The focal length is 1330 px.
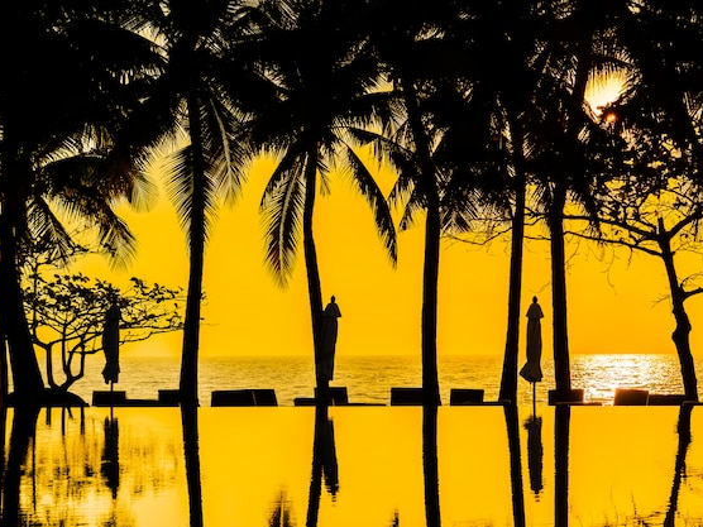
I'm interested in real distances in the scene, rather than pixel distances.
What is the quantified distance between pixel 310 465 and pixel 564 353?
19378mm

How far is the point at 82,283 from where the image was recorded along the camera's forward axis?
151ft

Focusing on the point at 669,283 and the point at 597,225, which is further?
the point at 669,283

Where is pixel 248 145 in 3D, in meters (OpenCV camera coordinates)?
(-2.62, -2.99, 33.87)

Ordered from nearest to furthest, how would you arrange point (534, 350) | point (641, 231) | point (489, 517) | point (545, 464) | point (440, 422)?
point (489, 517) → point (545, 464) → point (440, 422) → point (534, 350) → point (641, 231)

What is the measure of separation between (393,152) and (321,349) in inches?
357

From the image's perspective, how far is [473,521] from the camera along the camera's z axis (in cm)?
1001

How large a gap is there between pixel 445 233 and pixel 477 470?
73.7ft

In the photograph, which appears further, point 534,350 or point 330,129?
point 330,129

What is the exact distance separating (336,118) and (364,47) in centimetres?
251

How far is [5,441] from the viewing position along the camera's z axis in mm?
18495

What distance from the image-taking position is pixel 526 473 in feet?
44.2

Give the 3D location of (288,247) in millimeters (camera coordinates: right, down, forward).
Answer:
(-1650, -434, 35078)

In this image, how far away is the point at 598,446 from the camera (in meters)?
17.0

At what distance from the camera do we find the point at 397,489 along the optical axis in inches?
479

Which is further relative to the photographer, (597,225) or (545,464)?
(597,225)

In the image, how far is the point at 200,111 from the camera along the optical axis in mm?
32095

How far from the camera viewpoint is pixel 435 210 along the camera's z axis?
32421mm

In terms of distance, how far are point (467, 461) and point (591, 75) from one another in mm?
18933

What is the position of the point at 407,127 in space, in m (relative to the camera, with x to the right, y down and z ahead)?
(1.43, -3.48, 33.90)

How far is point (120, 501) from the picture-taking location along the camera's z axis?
37.5ft

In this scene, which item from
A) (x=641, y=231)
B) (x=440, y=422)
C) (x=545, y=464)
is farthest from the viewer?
(x=641, y=231)

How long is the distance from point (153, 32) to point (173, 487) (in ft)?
70.2
